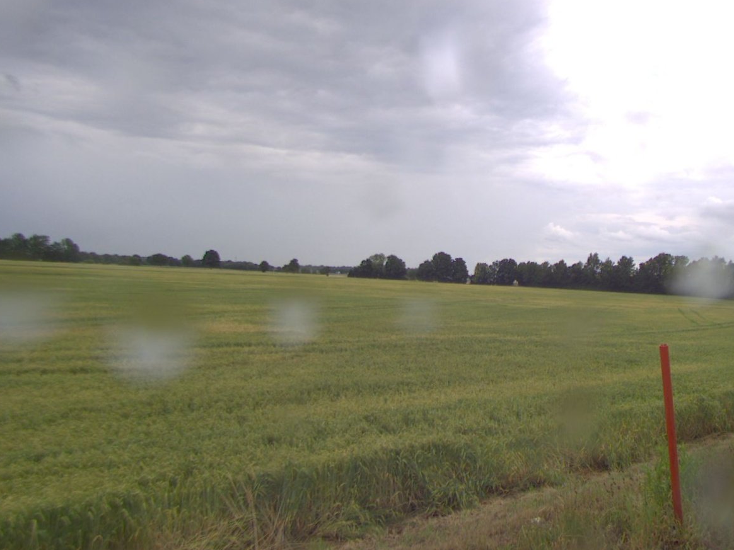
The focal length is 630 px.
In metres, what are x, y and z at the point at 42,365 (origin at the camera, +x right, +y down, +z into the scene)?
(-7.09, 1.95, 14.84)

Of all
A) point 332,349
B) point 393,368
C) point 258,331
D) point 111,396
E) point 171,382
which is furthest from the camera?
point 258,331

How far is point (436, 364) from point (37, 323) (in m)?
16.9

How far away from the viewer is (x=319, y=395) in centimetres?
1210

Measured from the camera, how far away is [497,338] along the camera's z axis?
26.1m

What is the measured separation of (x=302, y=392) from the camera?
12.3 m

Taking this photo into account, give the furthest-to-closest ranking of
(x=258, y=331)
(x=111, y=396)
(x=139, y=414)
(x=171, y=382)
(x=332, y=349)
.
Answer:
(x=258, y=331) > (x=332, y=349) > (x=171, y=382) > (x=111, y=396) > (x=139, y=414)

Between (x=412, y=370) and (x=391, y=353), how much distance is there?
12.6 ft

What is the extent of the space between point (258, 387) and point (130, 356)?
6361 millimetres

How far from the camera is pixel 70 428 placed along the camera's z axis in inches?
354

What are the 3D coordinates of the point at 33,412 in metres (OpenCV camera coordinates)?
(-4.87, 1.98, 9.90)

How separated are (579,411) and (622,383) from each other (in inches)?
164

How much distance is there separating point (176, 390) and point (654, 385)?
10022 mm

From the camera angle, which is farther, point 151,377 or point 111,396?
point 151,377

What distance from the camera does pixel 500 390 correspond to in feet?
42.7

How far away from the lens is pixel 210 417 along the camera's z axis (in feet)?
32.6

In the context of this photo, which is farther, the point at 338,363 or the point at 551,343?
the point at 551,343

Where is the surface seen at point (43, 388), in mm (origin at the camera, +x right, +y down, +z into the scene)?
(-5722, 1982, 11999)

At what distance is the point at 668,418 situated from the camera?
9.91 metres

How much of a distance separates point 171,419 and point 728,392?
1058 centimetres

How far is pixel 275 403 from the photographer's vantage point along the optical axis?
11.3 m

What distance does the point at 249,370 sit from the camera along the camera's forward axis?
14873mm

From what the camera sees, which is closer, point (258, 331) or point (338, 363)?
point (338, 363)
